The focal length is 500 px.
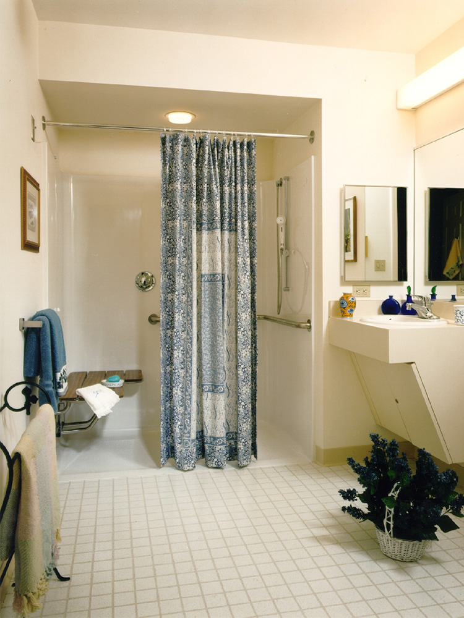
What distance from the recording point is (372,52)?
2871 millimetres

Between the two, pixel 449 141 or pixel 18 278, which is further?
pixel 449 141

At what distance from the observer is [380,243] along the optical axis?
9.53 feet

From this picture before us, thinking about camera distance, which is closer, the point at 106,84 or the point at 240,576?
the point at 240,576

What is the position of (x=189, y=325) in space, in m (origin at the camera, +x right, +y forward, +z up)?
(-0.24, 2.78, -0.10)

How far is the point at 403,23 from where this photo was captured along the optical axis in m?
2.58

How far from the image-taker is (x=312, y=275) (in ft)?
9.71

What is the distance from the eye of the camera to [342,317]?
281cm

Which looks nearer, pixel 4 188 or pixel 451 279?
pixel 4 188

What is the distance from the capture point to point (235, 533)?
2123 mm

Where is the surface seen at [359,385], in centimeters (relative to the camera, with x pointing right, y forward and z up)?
(75, 294, -45)

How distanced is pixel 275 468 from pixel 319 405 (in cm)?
44

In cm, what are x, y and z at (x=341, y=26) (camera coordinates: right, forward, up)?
(57, 260, 148)

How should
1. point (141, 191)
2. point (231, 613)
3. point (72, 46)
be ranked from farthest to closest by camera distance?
1. point (141, 191)
2. point (72, 46)
3. point (231, 613)

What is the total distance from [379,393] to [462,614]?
4.10ft

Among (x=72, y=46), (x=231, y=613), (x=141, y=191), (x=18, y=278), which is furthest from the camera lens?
(x=141, y=191)

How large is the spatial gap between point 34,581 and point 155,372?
221 centimetres

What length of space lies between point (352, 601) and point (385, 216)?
79.6 inches

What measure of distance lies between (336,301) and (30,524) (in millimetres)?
2019

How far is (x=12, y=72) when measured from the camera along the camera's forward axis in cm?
191

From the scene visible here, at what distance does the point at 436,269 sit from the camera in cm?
280

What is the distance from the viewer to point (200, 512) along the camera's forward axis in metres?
2.31

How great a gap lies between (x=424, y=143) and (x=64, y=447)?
2.87 metres
